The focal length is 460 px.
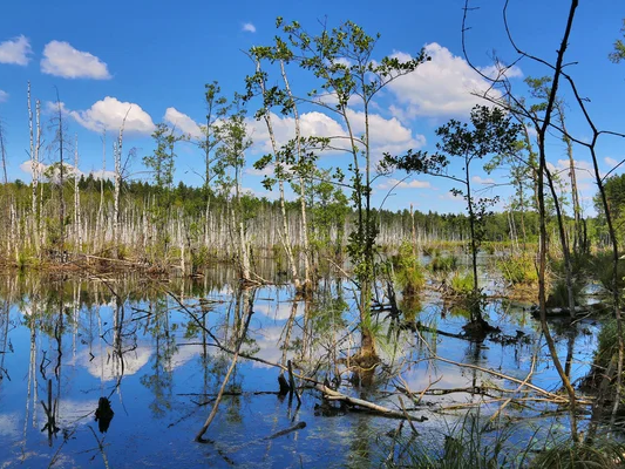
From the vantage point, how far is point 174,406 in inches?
255

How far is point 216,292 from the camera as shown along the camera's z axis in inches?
784

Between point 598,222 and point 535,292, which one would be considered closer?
point 535,292

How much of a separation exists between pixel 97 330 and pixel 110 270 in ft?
58.1

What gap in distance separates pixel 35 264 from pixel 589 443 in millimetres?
31032

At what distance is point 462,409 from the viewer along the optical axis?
618cm

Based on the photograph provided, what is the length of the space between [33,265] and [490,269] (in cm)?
2766

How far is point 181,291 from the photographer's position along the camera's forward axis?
19237mm

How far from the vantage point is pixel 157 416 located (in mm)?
6057

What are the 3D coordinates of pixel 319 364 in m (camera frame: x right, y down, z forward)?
(0.10, 1.91, 6.77)

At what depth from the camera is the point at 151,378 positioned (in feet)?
25.6

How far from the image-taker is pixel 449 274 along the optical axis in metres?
22.7

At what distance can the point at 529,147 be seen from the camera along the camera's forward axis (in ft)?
52.1

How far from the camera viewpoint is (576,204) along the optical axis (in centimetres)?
2651

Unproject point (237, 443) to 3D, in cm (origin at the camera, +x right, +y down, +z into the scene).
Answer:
(-85, 237, 517)

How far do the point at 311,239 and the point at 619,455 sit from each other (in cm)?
2112

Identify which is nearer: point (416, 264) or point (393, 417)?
point (393, 417)

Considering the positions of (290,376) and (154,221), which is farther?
(154,221)

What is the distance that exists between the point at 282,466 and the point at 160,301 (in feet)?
43.1

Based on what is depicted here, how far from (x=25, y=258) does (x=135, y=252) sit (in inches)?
258

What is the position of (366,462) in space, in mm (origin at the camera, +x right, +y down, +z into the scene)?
(496, 2106, 4252)

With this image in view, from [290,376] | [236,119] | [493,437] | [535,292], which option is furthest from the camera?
[236,119]

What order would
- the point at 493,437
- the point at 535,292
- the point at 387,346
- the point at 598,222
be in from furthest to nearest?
the point at 598,222 → the point at 535,292 → the point at 387,346 → the point at 493,437
